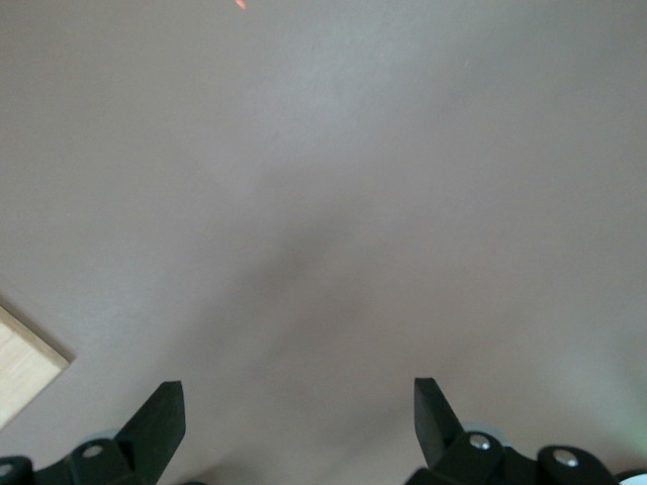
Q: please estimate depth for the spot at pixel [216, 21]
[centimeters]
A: 37.2 cm
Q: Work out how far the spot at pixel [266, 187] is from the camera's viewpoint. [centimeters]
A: 41.2 cm
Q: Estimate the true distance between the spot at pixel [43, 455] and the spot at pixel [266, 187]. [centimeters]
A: 43.4 cm
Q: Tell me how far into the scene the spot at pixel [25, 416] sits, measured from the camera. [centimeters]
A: 46.6 cm
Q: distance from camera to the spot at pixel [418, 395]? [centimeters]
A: 14.3 cm
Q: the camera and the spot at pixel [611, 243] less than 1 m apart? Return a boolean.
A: true
